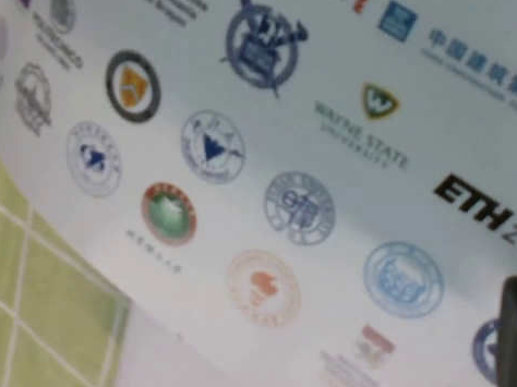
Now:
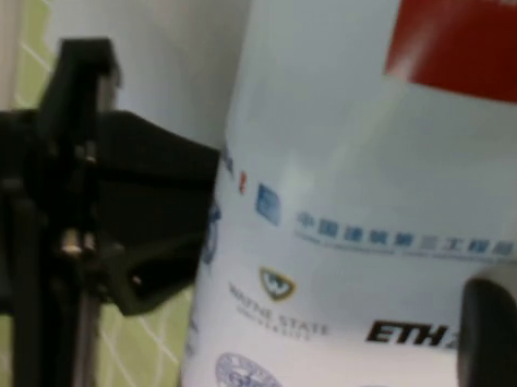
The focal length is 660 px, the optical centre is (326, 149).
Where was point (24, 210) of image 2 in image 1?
out of view
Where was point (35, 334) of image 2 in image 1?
out of view
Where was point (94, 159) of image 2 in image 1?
out of view
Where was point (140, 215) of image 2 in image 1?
out of view
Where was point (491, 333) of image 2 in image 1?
on the gripper
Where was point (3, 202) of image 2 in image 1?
out of view
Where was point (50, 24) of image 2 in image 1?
out of view
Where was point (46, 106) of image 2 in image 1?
out of view
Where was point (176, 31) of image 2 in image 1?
out of view
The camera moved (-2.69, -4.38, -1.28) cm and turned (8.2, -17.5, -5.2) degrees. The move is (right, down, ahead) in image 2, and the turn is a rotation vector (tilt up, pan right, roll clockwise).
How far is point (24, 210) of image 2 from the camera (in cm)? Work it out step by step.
Match in image 1: out of view, so can't triangulate
Depth ≈ 19.3 cm
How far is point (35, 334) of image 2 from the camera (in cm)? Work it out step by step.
Match in image 1: out of view, so can't triangulate
Depth ≈ 19.1 cm
